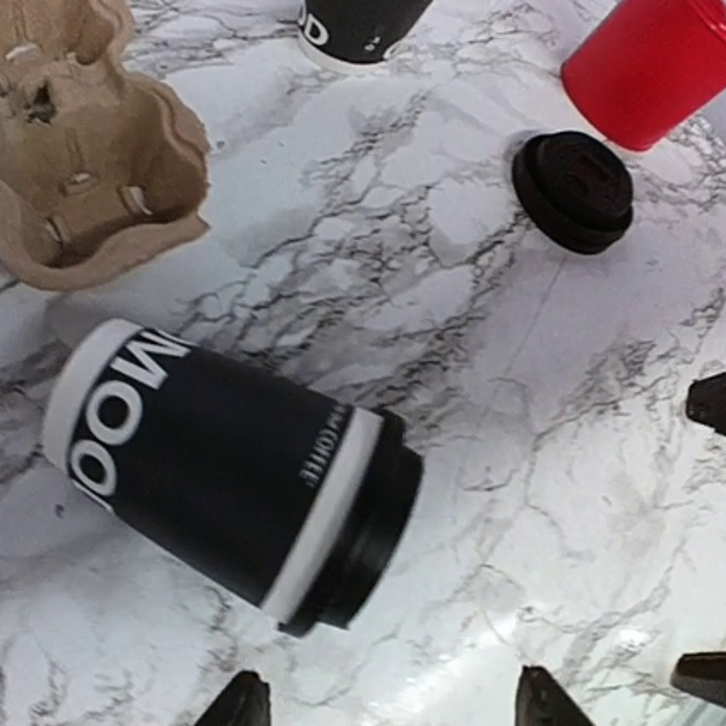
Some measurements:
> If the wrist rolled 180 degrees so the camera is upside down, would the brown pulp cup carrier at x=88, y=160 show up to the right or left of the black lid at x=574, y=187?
Right.
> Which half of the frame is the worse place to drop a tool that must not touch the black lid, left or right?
Right.
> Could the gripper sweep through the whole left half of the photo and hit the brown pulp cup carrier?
Yes.
